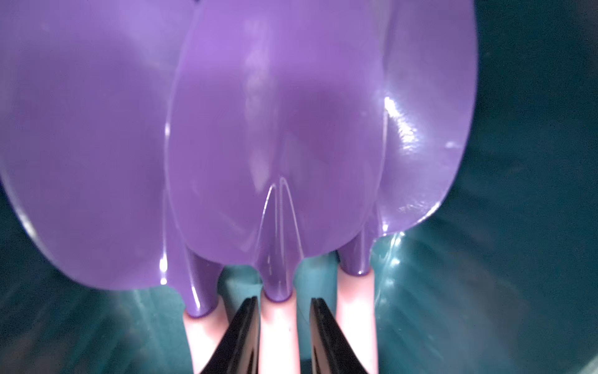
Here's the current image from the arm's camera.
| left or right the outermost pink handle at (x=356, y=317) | Right. |
